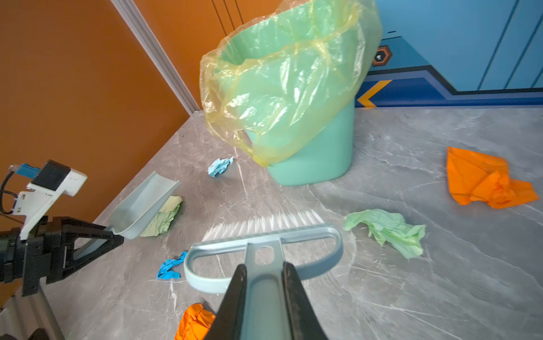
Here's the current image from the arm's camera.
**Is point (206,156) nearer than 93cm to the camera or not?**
Yes.

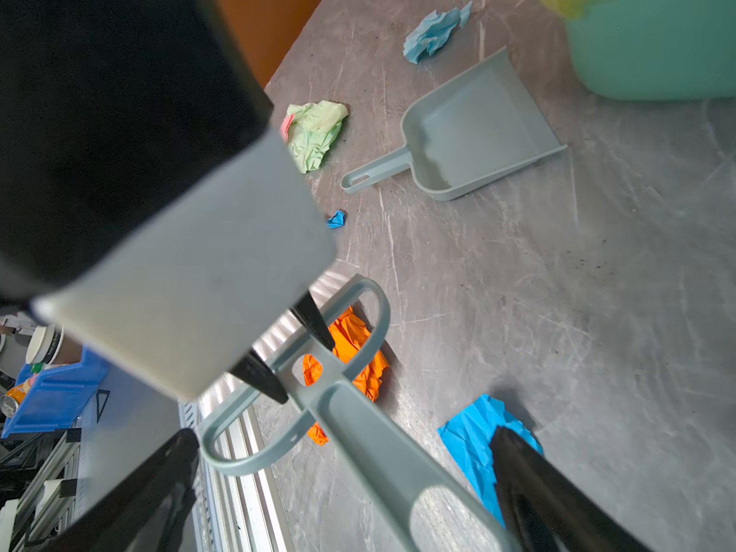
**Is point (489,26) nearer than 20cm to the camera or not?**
No.

